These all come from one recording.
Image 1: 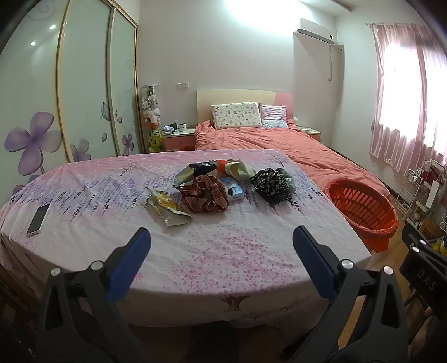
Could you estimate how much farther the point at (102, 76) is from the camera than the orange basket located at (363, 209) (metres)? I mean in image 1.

about 0.633m

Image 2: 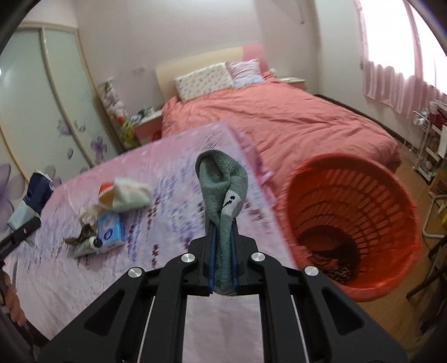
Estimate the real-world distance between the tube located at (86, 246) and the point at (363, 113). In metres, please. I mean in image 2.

about 2.846m

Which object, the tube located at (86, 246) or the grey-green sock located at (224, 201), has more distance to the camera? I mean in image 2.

the tube

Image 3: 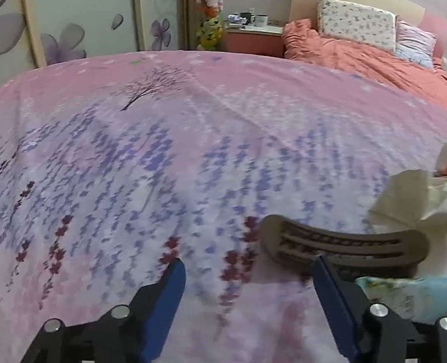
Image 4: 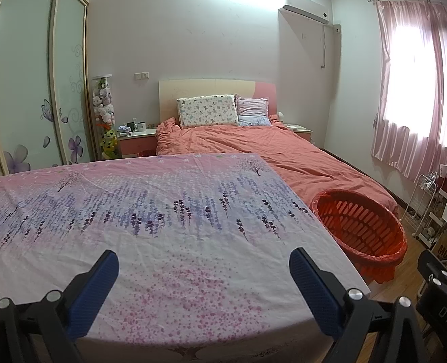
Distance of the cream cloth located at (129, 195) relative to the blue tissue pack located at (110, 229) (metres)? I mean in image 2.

about 0.068m

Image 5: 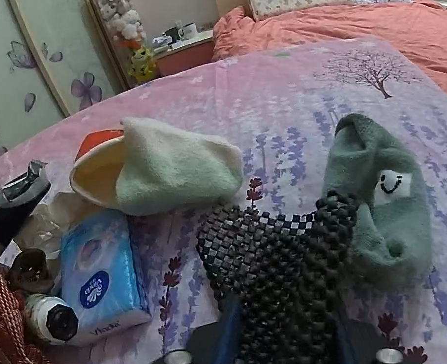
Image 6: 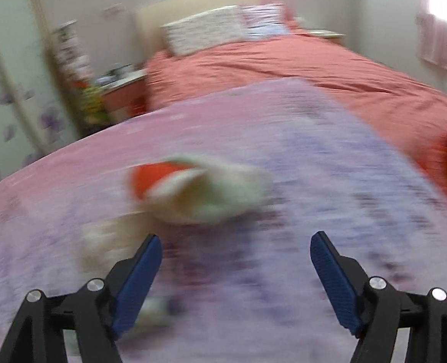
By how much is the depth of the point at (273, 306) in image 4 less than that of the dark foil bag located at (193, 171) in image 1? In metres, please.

0.159m

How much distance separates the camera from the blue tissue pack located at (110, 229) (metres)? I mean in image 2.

about 0.230m

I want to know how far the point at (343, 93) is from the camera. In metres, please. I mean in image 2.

about 1.871m

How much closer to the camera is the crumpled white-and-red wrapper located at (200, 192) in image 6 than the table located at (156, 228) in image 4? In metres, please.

0.177m

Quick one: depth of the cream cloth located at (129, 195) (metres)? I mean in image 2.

about 0.259m

